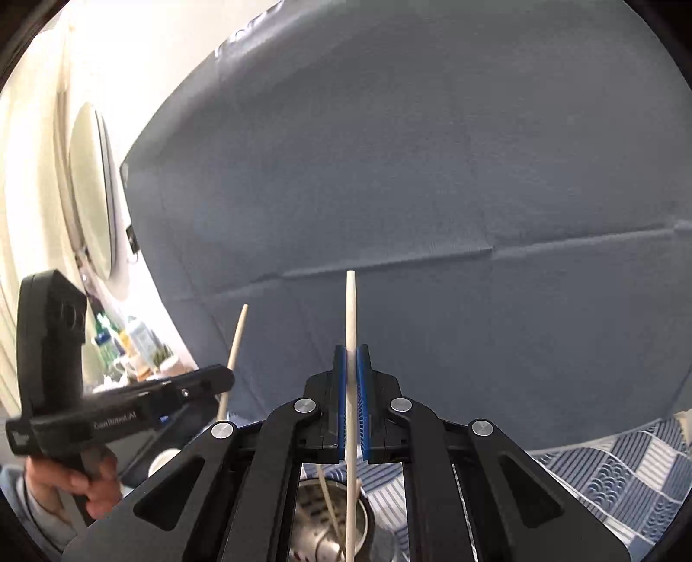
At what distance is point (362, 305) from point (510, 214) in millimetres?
161

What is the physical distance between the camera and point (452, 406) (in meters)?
0.276

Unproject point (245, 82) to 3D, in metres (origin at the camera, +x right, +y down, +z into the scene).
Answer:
(-0.106, -0.218, 0.205)

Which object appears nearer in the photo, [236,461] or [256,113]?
[236,461]

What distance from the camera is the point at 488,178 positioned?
168mm

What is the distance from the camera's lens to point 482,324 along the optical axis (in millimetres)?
219

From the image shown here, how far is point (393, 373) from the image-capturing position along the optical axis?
11.28 inches

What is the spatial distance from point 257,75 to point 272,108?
48 millimetres

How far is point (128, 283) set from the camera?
0.547 m

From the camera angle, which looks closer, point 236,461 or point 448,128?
point 236,461

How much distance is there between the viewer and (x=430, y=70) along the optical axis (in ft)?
0.482

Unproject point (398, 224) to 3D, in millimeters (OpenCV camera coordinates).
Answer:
(44, -53, 213)

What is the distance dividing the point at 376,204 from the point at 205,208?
22.5 centimetres

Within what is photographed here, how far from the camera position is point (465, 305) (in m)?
0.218

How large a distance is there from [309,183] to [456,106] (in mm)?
144

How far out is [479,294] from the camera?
20.8 cm

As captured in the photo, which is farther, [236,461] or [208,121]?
[208,121]
